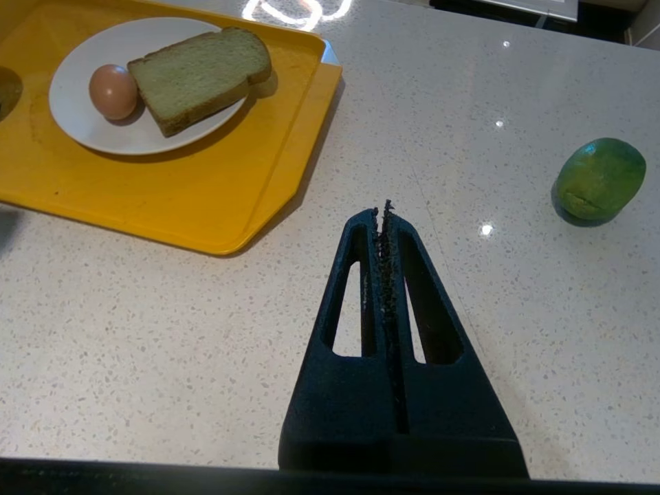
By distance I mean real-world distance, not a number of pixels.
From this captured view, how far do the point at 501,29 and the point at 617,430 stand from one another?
47.0cm

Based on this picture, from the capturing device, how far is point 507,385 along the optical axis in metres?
0.34

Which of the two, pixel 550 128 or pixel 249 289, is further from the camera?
pixel 550 128

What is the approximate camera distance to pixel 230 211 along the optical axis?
1.339 feet

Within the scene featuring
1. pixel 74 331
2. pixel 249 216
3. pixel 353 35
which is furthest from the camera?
pixel 353 35

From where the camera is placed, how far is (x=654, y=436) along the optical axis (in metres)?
0.32

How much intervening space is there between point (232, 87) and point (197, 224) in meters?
0.15

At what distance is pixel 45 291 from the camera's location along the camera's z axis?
14.41 inches

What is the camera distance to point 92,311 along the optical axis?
0.36 metres

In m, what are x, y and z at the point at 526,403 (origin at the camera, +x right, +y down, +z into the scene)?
(0.150, 0.119, 0.333)

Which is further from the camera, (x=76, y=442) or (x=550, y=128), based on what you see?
(x=550, y=128)

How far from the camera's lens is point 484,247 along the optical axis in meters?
0.40

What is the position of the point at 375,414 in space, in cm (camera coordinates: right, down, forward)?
(0.7, 2.8, 7.3)

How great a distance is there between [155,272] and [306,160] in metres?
0.17

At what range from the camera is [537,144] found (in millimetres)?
458

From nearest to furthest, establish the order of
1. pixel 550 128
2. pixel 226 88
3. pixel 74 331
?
1. pixel 74 331
2. pixel 226 88
3. pixel 550 128

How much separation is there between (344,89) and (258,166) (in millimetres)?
139

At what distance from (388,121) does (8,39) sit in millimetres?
457

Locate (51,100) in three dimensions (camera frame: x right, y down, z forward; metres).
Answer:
(-0.284, -0.151, 0.449)

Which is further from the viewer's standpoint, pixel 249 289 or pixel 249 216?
pixel 249 216

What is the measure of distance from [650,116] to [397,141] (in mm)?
292

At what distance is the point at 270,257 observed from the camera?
1.271 feet

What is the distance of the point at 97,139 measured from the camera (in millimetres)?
434
